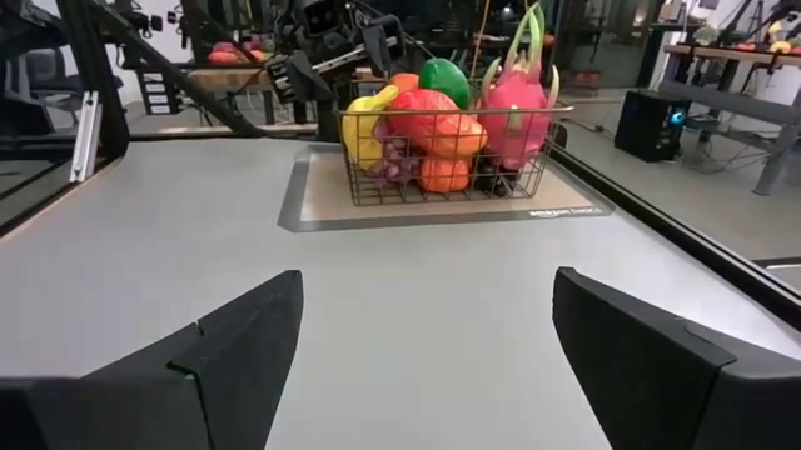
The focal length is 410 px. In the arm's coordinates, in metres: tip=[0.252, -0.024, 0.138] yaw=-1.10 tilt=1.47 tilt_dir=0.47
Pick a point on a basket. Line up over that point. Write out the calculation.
Basket: at (444, 156)
Where the gripper would land: below the picture
Offset right in the picture ≈ 0.043 m
Offset up in the picture ≈ 0.378 m
Picture right, in the arm's axes = (cos(yaw), sin(yaw)) = (cos(-1.10), sin(-1.10)) = (0.454, -0.891)
Picture up, in the arm's axes = (-sin(yaw), cos(yaw)) = (0.891, 0.454)
Move = offset right × picture right + offset up × picture up = 0.043 × (0.454, -0.891) + 0.378 × (0.891, 0.454) = (0.356, 0.133) m
Target = tip + move = (0.252, -0.024) + (0.356, 0.133) = (0.608, 0.109) m
Length of the move = √(0.356² + 0.133²) = 0.380 m
Lined up before the move (within 0.02 m)? 0.380 ≥ 0.02, so no
